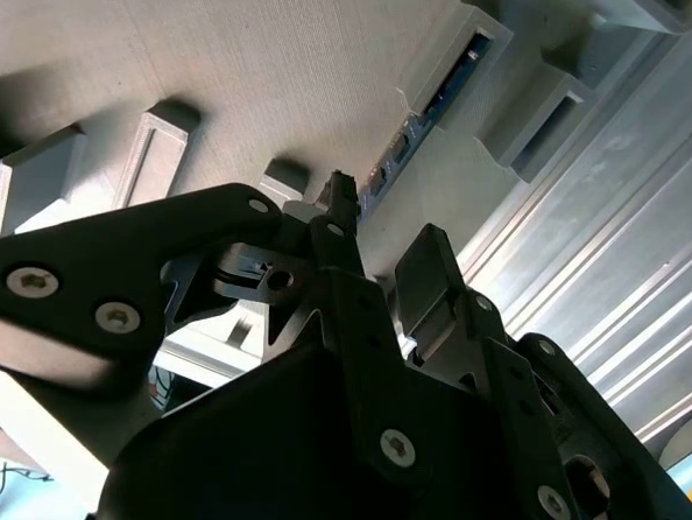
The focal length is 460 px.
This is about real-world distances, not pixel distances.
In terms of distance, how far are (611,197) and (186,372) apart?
0.230m

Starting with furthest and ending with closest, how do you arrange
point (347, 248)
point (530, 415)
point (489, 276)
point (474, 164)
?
point (489, 276)
point (474, 164)
point (347, 248)
point (530, 415)

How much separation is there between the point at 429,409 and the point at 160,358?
20.7 cm

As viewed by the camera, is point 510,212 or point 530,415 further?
point 510,212

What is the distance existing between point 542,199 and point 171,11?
15.9 centimetres

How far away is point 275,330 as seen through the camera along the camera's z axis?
11.4 cm

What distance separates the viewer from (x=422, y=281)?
0.462ft

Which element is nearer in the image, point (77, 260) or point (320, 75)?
point (77, 260)

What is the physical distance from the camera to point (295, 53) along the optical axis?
0.162 metres

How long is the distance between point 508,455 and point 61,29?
7.47 inches

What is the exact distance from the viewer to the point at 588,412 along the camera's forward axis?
0.104m

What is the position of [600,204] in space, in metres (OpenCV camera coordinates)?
(0.108, -0.024, 0.194)

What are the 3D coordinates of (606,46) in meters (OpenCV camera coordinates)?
(0.092, -0.075, 0.159)

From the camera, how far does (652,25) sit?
125 millimetres

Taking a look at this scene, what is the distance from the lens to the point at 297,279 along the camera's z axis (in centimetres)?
11.1

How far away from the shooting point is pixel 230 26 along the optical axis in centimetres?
15.8

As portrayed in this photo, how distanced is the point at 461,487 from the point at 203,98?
0.156m

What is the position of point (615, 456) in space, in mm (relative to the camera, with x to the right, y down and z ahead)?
(56, 41, 94)

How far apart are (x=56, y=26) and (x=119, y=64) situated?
0.075 ft

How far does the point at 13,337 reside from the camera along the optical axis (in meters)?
0.062

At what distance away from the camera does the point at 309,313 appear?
99mm

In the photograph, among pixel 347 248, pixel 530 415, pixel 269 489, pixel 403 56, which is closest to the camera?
pixel 269 489
